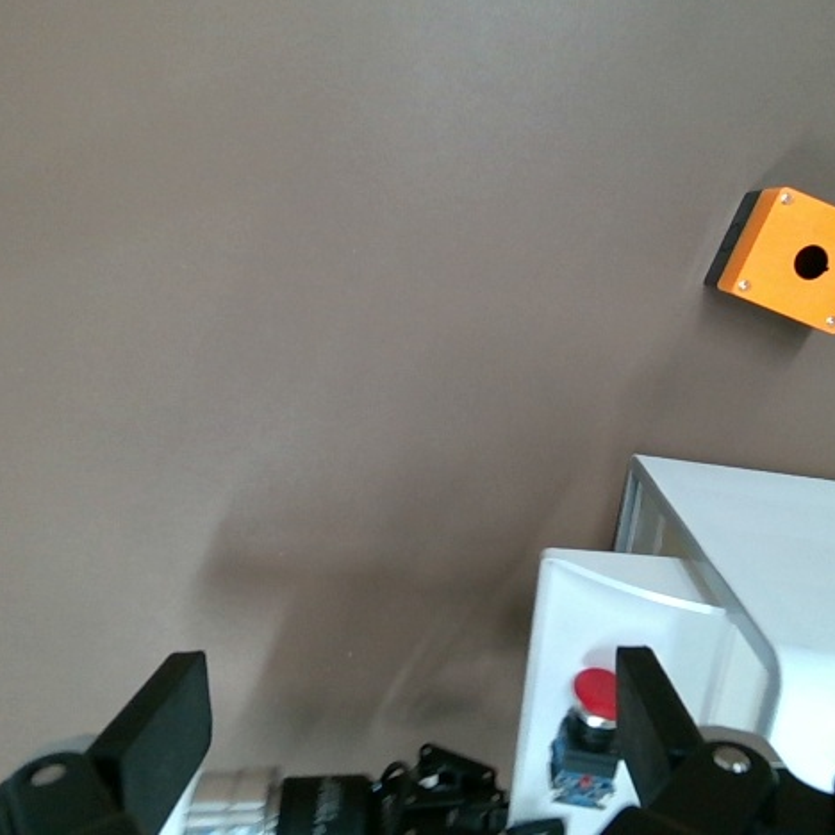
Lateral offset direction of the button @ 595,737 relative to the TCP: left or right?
right
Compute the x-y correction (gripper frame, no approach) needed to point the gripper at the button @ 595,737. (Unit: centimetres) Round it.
9 right, then 16 down
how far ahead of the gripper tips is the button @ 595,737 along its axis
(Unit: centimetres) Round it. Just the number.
22
